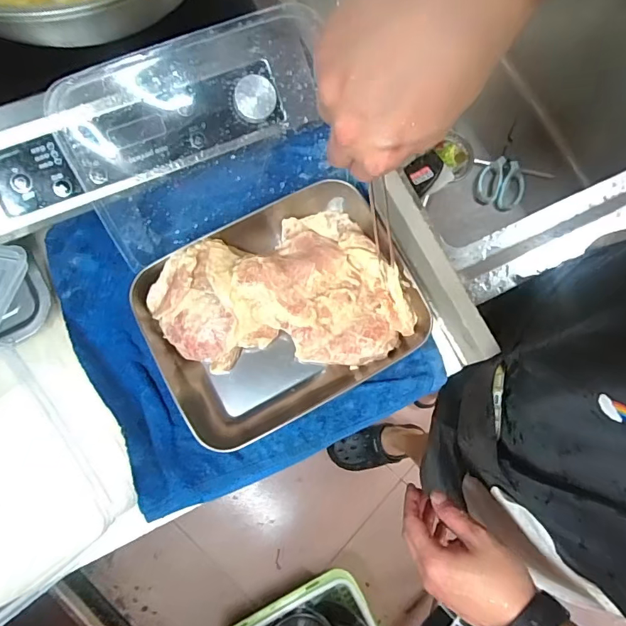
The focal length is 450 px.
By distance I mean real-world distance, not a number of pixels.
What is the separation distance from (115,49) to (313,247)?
0.817ft

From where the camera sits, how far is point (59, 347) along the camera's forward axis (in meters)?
0.47

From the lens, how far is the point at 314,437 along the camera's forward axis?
451 millimetres

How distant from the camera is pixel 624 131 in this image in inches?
33.78

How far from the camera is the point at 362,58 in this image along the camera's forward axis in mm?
224

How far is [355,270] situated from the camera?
1.523 ft

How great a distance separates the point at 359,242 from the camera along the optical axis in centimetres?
45.7

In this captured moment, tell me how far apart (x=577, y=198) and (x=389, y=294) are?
0.31 m

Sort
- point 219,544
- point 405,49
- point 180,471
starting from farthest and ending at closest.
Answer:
point 219,544 → point 180,471 → point 405,49

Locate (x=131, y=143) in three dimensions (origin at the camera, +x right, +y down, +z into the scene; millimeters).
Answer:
(-169, -158, 419)

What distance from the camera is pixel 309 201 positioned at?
0.49 metres

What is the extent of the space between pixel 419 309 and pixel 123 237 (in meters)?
0.31

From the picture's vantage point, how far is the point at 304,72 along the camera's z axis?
41.8cm

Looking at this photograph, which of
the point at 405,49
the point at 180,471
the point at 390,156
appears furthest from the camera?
the point at 180,471

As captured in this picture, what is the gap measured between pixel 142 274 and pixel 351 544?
1.05m

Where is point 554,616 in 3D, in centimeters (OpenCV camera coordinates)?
(18.8, 23.6, 34.9)

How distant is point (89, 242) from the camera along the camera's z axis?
1.573ft

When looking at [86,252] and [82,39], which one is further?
[86,252]

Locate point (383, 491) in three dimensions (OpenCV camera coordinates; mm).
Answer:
(194, 490, 1233)

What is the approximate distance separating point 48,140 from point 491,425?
1.552ft

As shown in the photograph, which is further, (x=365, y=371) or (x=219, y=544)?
(x=219, y=544)

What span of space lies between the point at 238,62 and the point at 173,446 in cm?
36.5
